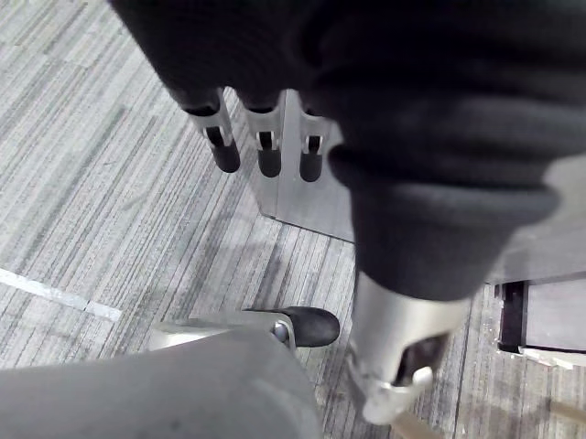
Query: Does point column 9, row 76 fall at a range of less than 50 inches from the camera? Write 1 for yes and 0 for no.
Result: 1
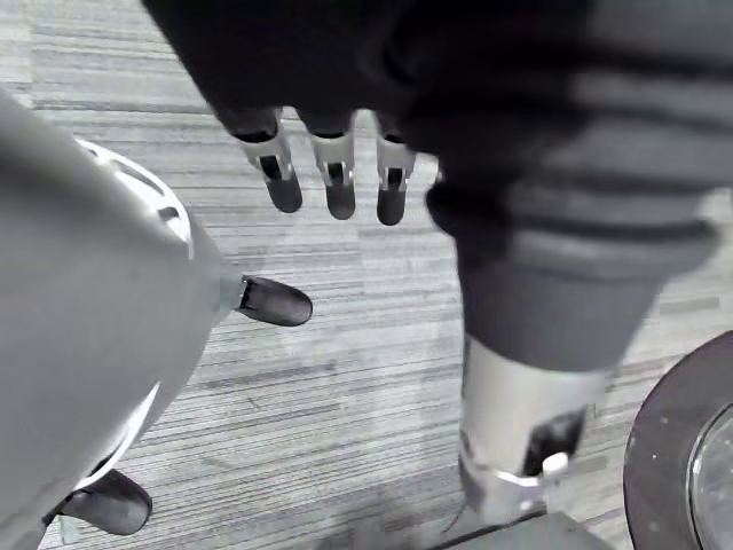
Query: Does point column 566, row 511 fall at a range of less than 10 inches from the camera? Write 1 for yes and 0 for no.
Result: 0
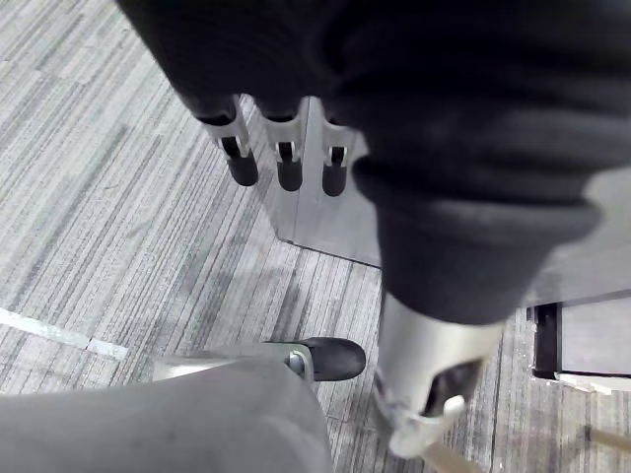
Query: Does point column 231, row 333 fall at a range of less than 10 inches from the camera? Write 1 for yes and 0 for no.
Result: 0
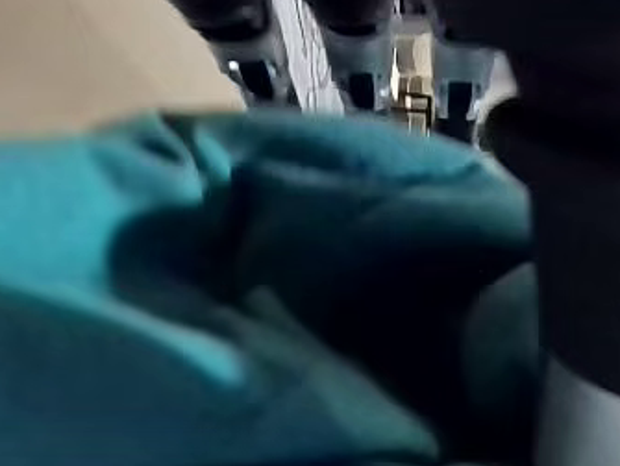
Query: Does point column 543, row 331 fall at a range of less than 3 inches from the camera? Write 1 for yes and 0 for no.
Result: 1
